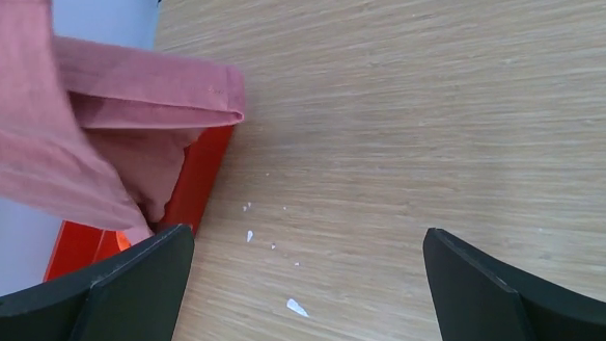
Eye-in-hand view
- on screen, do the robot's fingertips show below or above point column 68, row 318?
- above
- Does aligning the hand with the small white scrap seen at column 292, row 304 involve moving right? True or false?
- false
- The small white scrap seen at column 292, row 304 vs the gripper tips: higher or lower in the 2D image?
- lower
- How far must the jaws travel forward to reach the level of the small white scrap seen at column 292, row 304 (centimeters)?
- 13.6 cm
